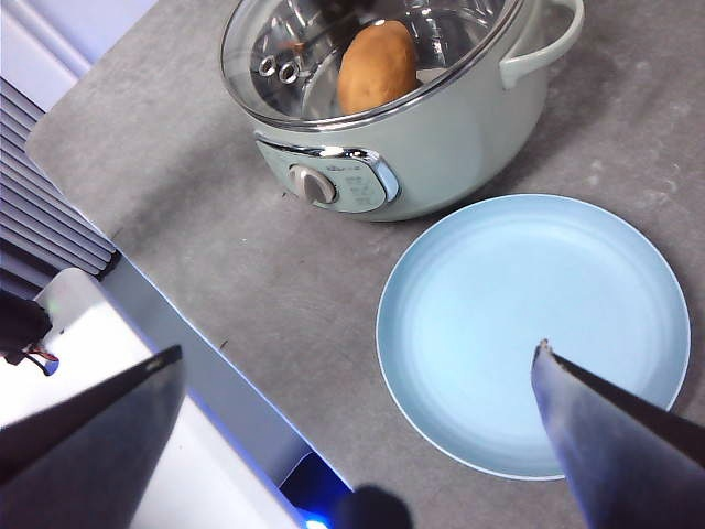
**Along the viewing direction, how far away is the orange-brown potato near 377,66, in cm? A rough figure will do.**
38cm

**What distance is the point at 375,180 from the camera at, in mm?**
350mm

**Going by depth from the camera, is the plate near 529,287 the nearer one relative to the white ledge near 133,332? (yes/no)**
Yes

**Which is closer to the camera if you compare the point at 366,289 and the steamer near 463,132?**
The steamer near 463,132

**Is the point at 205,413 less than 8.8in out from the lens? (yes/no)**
No

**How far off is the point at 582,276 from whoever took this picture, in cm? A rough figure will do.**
35cm

